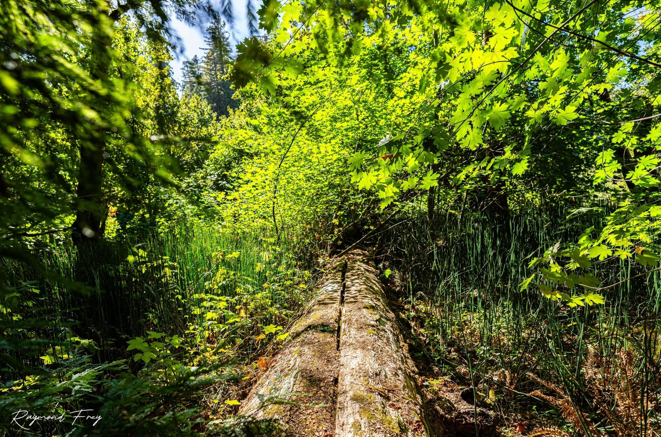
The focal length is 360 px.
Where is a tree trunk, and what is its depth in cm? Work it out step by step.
Position in the image: (94, 146)
Edge pixels: (86, 239), (108, 3)
Size in pixels = sqrt((108 - 86)^2 + (239 - 3)^2) = 237 px
Real size ≈ 300.0 cm
Depth = focal length * real size / size in pixels = 360 * 300.0 / 237 = 455.7 cm
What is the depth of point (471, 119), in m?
5.25
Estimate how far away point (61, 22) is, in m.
4.52
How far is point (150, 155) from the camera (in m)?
4.62
